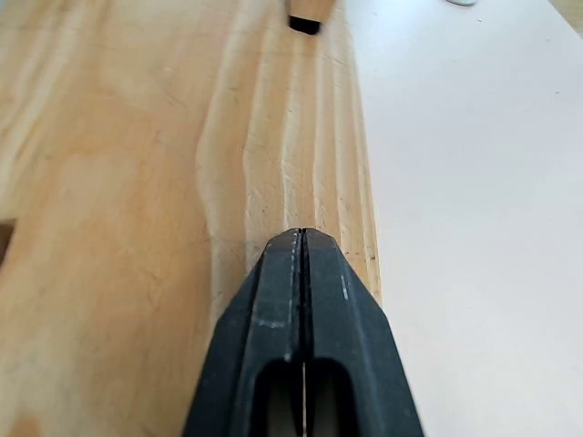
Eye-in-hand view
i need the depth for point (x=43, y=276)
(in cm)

8.5

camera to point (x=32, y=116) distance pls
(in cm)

10.4

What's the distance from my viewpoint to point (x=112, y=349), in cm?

8.1

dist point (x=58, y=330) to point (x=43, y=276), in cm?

1.8

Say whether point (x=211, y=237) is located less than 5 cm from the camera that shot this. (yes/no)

No

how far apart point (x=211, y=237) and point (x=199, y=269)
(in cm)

1.2

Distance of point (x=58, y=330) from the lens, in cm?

8.0

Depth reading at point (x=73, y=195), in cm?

9.4

